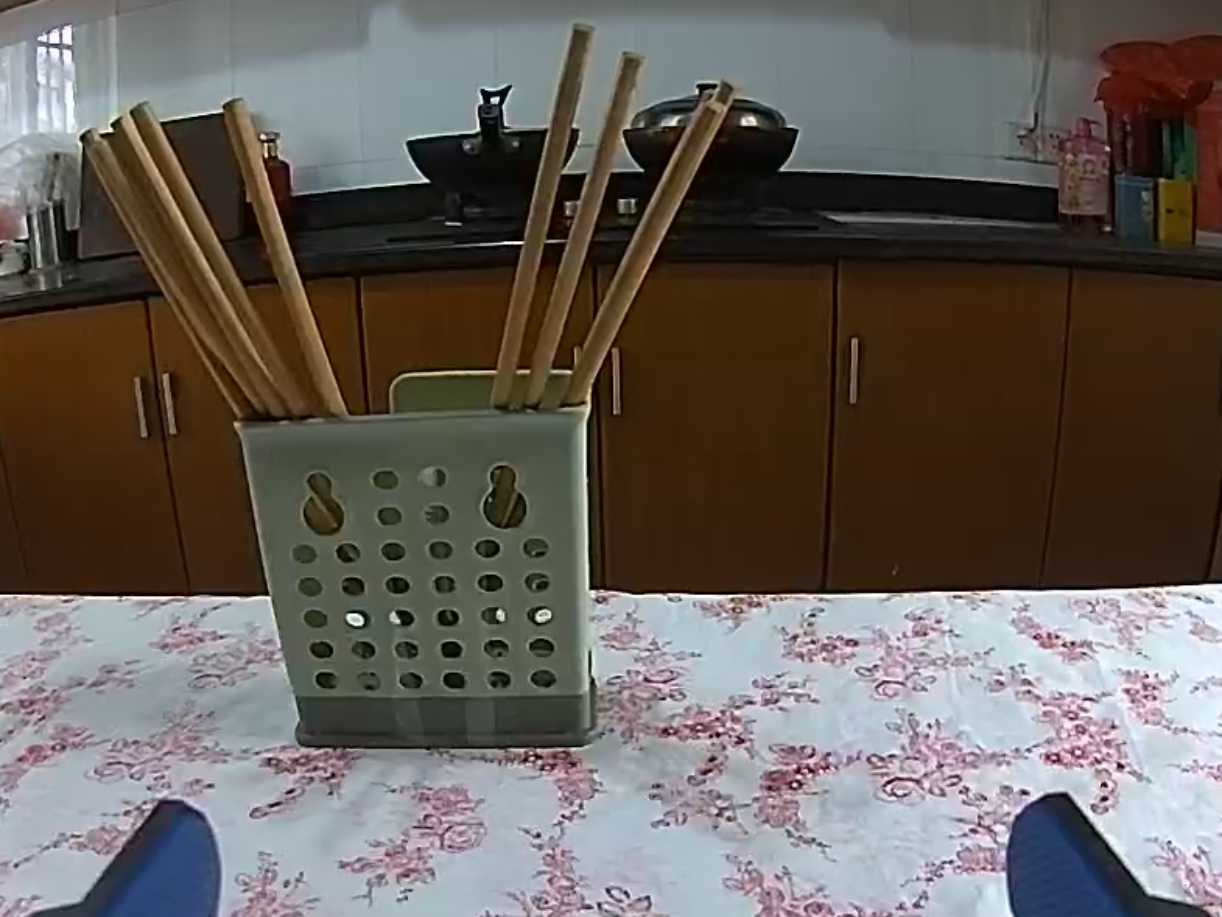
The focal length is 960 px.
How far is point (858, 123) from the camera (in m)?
1.862
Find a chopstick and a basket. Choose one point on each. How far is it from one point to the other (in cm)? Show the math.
Chopstick: at (562, 305), depth ≈ 30.7 cm
Basket: at (433, 621), depth ≈ 36.8 cm
Difference in the image plane ≈ 12.1 cm
Depth difference = 36.8 - 30.7 = 6.1 cm
Distance = √(difference in the image plane² + depth difference²) = √(12.1² + 6.1²) = 13.6 cm
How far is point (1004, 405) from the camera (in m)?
1.507
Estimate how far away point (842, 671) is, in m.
0.443
